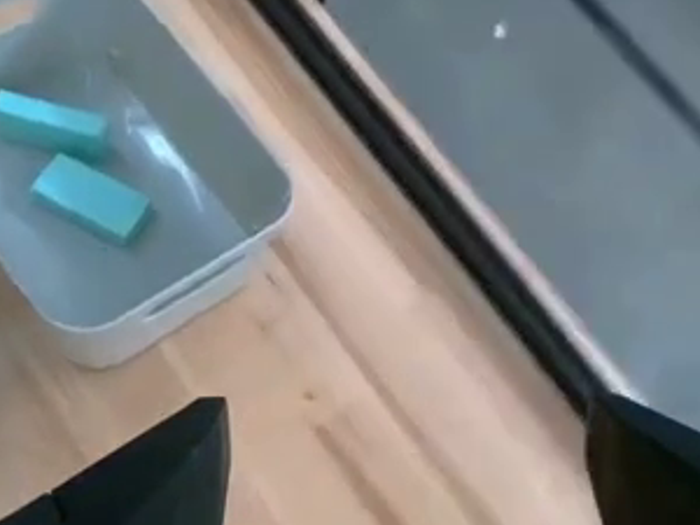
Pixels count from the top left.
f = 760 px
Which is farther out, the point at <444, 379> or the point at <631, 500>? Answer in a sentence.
Of the point at <444, 379> and the point at <631, 500>, the more remote from the camera is the point at <444, 379>.
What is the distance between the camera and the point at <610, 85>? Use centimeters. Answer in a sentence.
Looking through the camera, the point at <610, 85> is about 185.2cm away.
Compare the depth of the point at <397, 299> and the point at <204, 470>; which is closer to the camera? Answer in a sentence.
Looking at the point at <397, 299> and the point at <204, 470>, what sits nearer the lens is the point at <204, 470>.
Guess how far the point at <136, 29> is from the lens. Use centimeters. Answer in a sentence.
The camera sees the point at <136, 29> at a depth of 43.7cm.
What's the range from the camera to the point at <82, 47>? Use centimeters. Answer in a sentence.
The point at <82, 47> is at a depth of 46.3cm.
